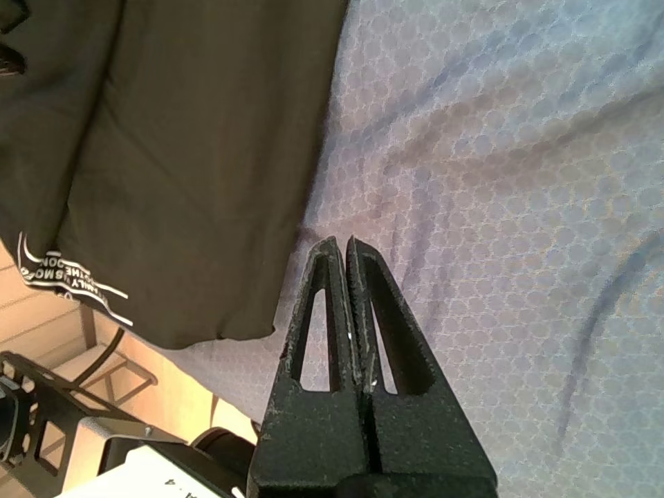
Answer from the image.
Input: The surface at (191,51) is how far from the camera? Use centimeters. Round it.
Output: 22
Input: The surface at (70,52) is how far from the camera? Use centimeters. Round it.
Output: 25
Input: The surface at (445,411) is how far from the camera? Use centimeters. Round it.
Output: 8
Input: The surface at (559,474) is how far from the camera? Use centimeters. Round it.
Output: 21
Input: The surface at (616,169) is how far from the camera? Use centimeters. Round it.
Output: 16
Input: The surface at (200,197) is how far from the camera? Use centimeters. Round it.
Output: 25
